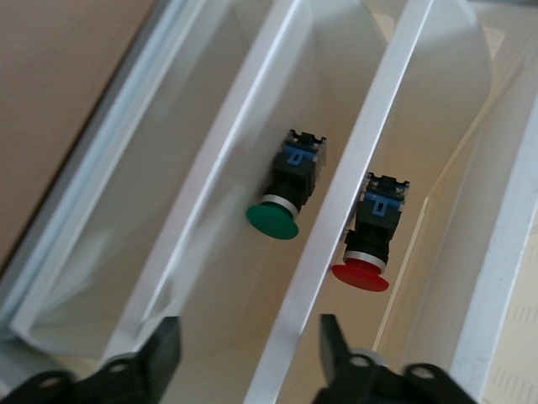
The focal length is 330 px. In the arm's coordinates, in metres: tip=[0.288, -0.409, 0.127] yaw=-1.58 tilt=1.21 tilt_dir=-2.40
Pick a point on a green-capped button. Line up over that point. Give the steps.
Green-capped button: pixel (271, 219)
Spot straight below the gripper: (185, 292)
Gap right in the image ≈ 0.070 m
Gap up in the image ≈ -0.004 m
Image right, in the arm's axes = (cos(yaw), sin(yaw)) = (cos(-1.58), sin(-1.58)) = (-0.009, -1.000)
Image up, in the arm's axes = (-sin(yaw), cos(yaw)) = (1.000, -0.009)
Move = gap right * image right + gap up * image up = 0.070 * (-0.009, -1.000) + (-0.004) * (1.000, -0.009) = (-0.005, -0.070) m
Goal = tip + move = (0.288, -0.409) + (-0.005, -0.070) = (0.283, -0.479) m
Length of the move = sqrt((-0.005)^2 + (-0.070)^2) = 0.070 m
Lined up before the move (within 0.02 m)? 0.070 >= 0.02, so no
